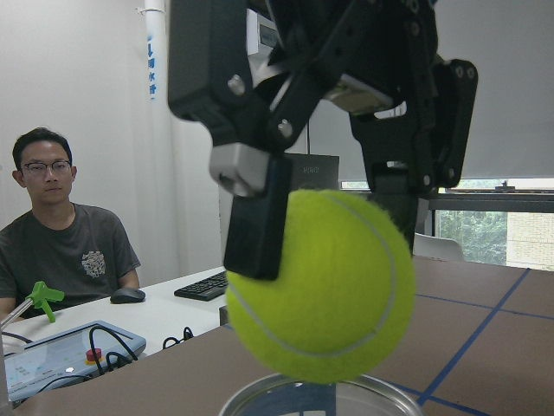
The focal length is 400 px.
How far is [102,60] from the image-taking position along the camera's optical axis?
2.407m

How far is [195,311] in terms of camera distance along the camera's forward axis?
116.0 centimetres

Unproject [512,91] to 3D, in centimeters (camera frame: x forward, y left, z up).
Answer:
(222.0, -130.2, 65.6)

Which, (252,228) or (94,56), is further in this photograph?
(94,56)

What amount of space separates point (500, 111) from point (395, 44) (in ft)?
8.127

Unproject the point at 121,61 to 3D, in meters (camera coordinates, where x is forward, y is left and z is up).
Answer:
(2.497, 0.967, 0.919)

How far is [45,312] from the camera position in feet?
3.655

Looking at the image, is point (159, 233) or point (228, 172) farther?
point (159, 233)

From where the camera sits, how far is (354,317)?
0.412 ft

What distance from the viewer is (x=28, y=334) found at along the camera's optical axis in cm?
102.3

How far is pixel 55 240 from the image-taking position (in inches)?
55.87

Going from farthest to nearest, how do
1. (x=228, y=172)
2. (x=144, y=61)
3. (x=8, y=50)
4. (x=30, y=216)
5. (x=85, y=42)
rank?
(x=144, y=61) → (x=85, y=42) → (x=8, y=50) → (x=30, y=216) → (x=228, y=172)

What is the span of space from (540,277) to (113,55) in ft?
8.114

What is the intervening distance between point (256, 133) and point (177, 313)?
1115mm

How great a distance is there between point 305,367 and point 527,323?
2.572 ft

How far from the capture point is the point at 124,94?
98.96 inches

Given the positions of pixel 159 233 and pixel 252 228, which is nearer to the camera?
pixel 252 228

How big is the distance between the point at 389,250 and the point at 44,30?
8.544ft

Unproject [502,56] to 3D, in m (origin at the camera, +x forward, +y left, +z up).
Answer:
(2.232, -1.257, 0.853)

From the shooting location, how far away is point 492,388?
537 millimetres

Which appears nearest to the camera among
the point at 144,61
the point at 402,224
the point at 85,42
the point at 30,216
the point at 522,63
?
the point at 402,224

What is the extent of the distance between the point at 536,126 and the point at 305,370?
8.241 feet

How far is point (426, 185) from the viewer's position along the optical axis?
0.568 ft
